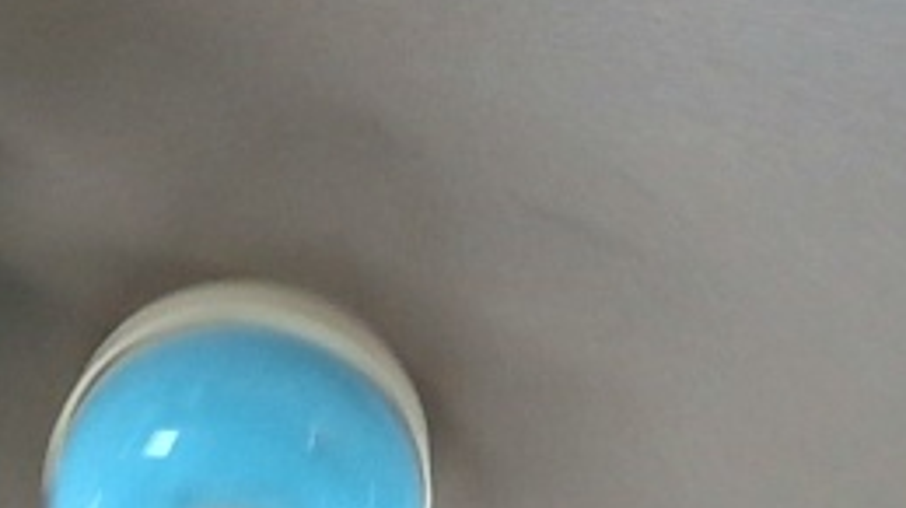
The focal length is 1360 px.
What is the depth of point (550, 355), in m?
0.23
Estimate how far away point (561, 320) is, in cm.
22.4
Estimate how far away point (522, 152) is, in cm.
21.9
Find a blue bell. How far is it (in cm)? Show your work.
Pixel: (232, 495)
Opposite edges: (43, 495), (432, 495)
Span in pixels = 432 - 43 = 389 px
Real span ≈ 5.9 cm
Depth = focal length * real span / span in pixels = 1360 * 5.9 / 389 = 20.6 cm
